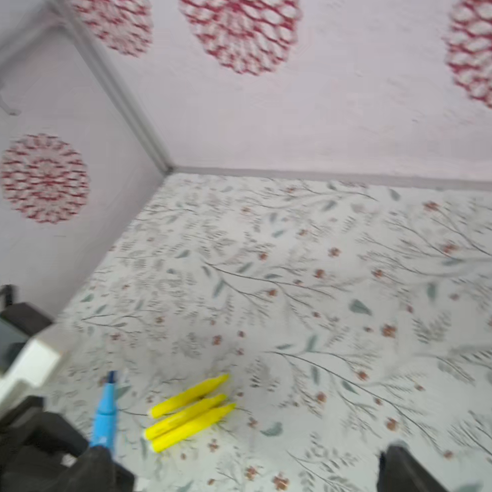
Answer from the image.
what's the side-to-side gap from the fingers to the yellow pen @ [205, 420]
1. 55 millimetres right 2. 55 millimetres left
2
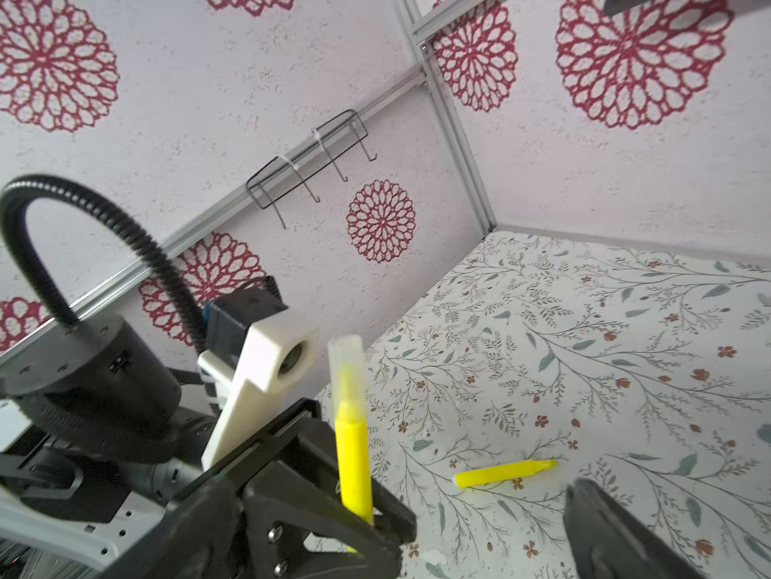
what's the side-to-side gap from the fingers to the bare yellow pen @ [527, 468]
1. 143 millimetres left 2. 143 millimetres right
2
